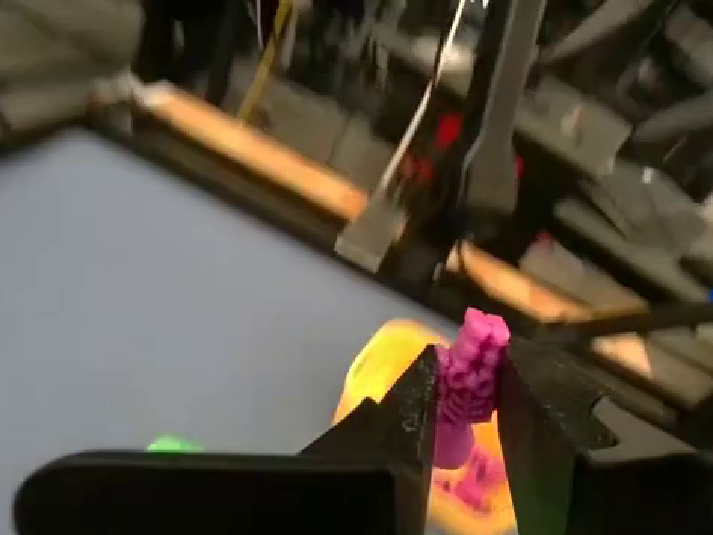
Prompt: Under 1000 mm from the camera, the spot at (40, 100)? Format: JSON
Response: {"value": false}

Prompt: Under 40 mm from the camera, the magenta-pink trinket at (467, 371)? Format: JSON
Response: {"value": false}

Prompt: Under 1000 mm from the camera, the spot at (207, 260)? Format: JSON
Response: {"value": true}

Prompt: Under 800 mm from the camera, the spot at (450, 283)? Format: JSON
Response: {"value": true}

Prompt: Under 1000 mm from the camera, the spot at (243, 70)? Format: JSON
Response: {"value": false}

